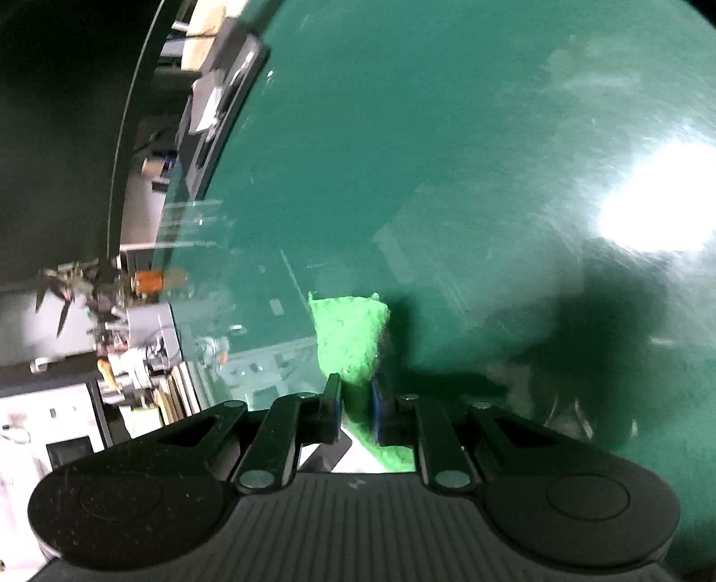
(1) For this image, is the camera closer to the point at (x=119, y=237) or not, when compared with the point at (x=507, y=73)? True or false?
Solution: false
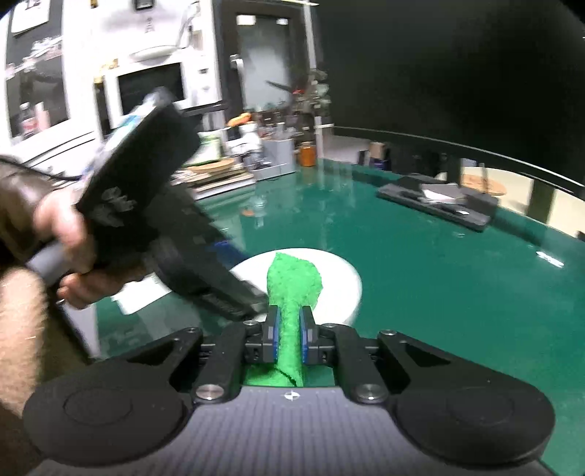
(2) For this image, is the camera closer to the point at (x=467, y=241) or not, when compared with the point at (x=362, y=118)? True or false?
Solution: true
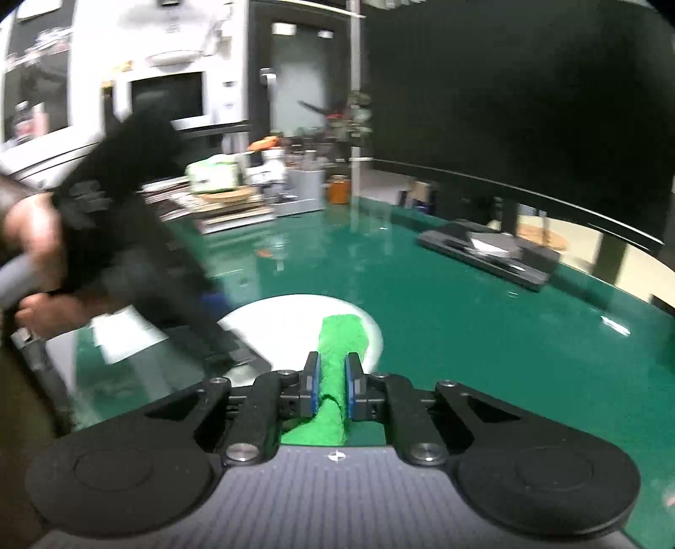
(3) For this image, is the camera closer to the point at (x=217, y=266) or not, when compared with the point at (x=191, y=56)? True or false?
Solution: true
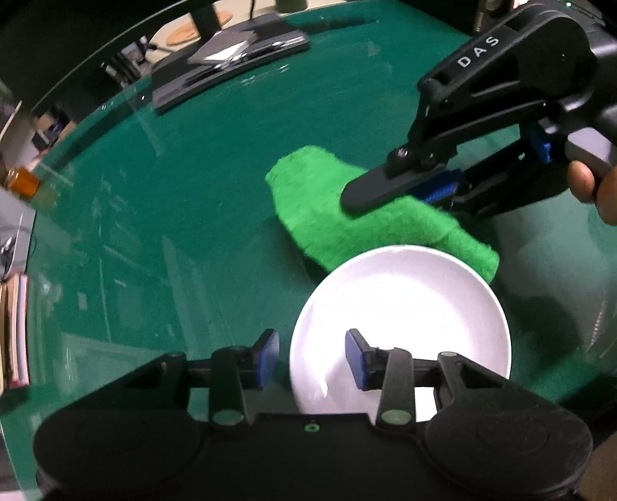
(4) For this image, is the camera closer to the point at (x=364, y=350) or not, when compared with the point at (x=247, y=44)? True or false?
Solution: true
